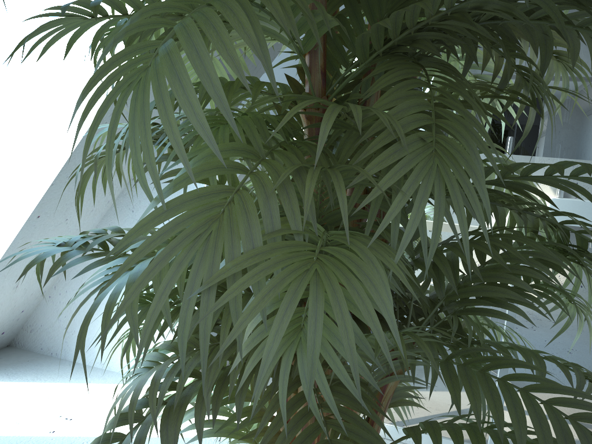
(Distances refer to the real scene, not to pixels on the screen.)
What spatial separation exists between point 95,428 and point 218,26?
1.86 meters

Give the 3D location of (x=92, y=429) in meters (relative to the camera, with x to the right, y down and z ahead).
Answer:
(-0.74, 0.75, 1.86)

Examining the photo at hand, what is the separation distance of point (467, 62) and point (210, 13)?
0.44m

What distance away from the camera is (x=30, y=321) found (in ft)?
8.08

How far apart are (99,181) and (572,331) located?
210 cm

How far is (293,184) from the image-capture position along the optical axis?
523 mm

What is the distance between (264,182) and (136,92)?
12cm

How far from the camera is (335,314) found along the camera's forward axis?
0.32 metres

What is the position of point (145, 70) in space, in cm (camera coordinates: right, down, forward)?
(-12, -12, 40)

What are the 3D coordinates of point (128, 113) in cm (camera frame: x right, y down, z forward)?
(-60, -39, 184)

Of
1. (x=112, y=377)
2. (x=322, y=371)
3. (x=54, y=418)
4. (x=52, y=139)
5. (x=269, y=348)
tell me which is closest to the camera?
(x=269, y=348)

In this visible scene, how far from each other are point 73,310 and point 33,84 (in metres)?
1.07

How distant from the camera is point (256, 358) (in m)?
0.49

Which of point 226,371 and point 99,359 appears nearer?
point 226,371

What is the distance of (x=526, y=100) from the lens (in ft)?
2.36

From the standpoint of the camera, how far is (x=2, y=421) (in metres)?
1.85

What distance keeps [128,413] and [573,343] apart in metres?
0.73

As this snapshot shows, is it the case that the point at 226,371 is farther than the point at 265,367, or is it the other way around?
the point at 226,371

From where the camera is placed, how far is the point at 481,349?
24.2 inches

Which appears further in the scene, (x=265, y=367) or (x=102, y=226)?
(x=102, y=226)

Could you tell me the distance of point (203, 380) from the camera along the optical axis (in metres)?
0.35

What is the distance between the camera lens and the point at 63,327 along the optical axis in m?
2.40

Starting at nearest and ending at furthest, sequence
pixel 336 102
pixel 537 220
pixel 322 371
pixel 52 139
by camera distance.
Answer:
pixel 322 371 < pixel 336 102 < pixel 537 220 < pixel 52 139
